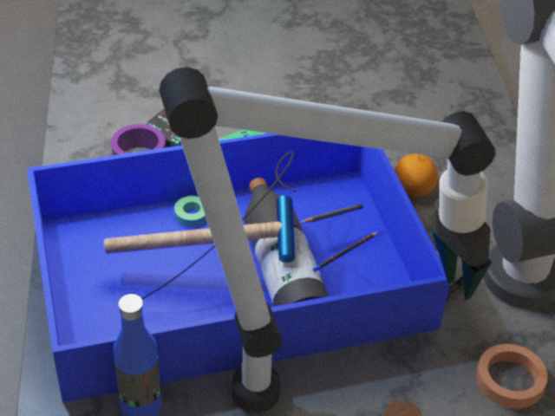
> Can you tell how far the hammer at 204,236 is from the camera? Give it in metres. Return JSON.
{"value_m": 1.63}
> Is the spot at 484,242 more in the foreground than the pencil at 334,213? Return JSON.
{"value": true}
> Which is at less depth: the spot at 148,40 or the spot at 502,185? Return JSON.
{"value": "spot at 502,185"}
